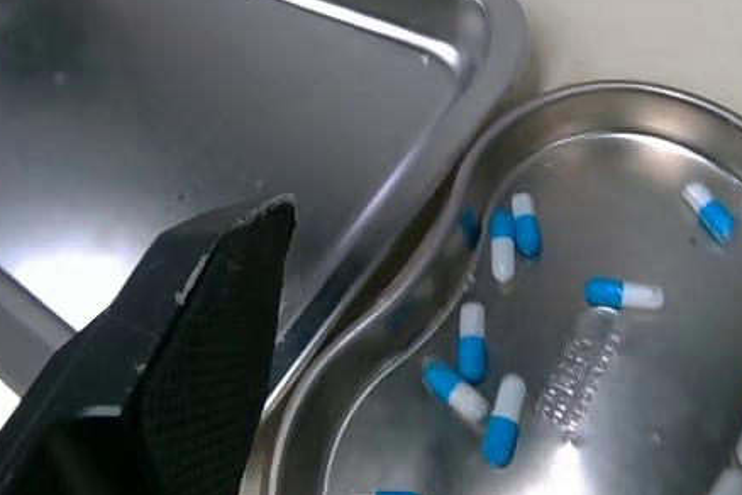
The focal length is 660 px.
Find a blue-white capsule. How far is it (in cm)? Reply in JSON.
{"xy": [527, 233], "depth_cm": 19.9}
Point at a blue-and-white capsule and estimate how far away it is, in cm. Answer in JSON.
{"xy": [502, 433], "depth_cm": 16.8}
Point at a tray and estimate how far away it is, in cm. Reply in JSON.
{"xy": [600, 492], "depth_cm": 16.1}
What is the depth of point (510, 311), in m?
0.189
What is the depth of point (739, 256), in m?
0.188
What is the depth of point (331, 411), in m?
0.170
